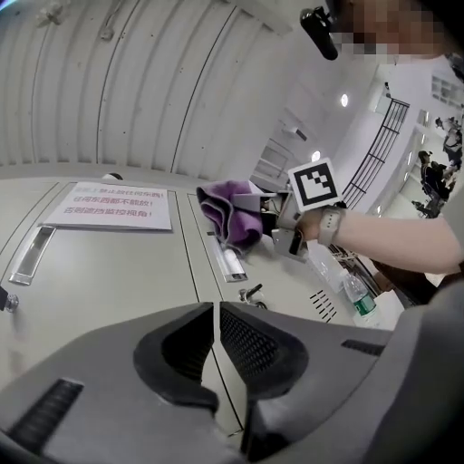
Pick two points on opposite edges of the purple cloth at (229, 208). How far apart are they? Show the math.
Physical size ≈ 14.4 cm
Edges: (220, 182), (245, 251)
Size in pixels = √((245 − 220)² + (251 − 182)²) = 73 px
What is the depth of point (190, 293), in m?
0.16
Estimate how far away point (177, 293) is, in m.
0.15
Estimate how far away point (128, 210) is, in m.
0.22
